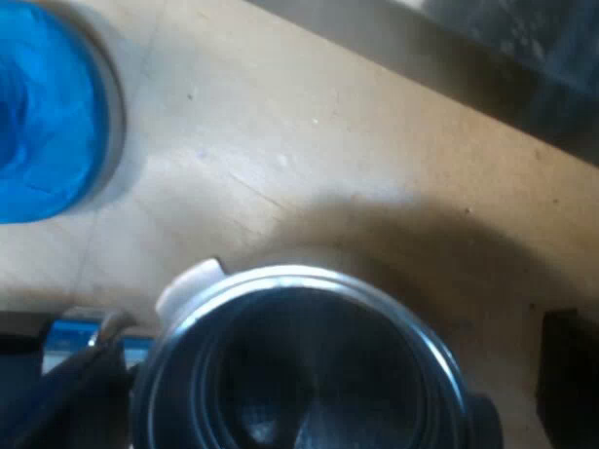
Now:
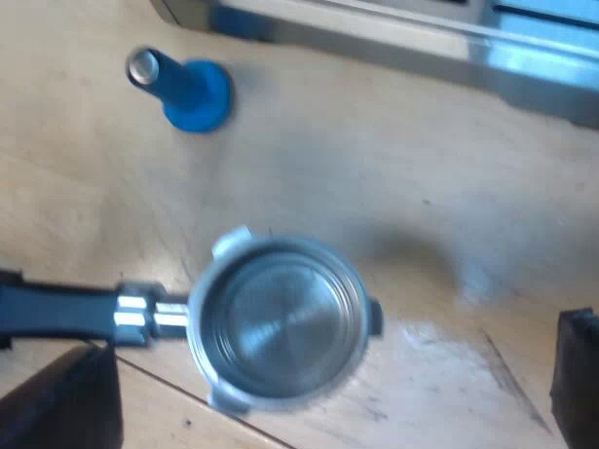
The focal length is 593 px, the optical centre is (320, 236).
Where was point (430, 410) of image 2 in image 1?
out of view
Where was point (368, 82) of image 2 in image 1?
[534, 178]
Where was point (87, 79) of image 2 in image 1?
out of view
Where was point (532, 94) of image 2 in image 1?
out of view
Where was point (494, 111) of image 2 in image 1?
out of view
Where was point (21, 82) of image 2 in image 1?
out of view
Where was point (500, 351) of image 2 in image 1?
out of view
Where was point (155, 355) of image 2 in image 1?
out of view
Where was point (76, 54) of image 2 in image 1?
out of view
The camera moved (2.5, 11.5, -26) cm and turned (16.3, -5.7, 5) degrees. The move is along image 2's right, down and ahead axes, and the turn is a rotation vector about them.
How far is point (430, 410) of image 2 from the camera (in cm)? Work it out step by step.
Match in image 1: out of view, so can't triangulate
Depth by eye ≈ 35.1 cm
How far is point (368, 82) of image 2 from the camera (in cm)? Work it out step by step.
Match in image 1: (534, 178)
Lens distortion: small
Without the rotation = (534, 178) rotated by (-16.3, 5.7, -5) degrees = (607, 327)
Shift in y = 327 - 82 = 245 px
Pixels from centre = 327 - 236 = 91 px
Depth = (focal length · move down - pixels from centre · move ahead) / shift = (593 · 11.5 - 91 · (-26)) / 245 = (6819.5 - (-2366)) / 245 = 9185.5 / 245 = 37.5 cm
